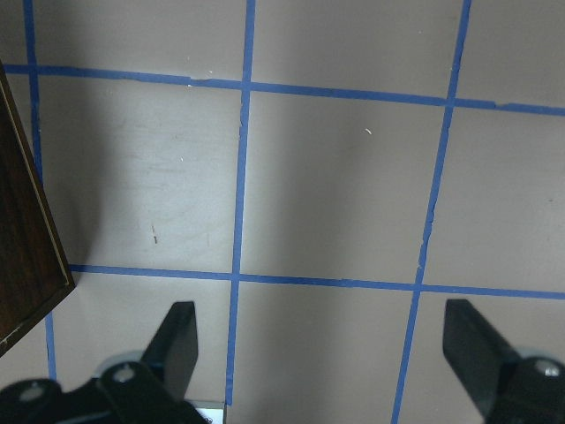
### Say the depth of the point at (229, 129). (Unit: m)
0.472m

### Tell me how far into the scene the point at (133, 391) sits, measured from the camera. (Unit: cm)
9.2cm

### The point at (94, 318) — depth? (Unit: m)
0.525m

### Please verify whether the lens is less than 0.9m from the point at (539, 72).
yes

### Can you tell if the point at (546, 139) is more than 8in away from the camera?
yes

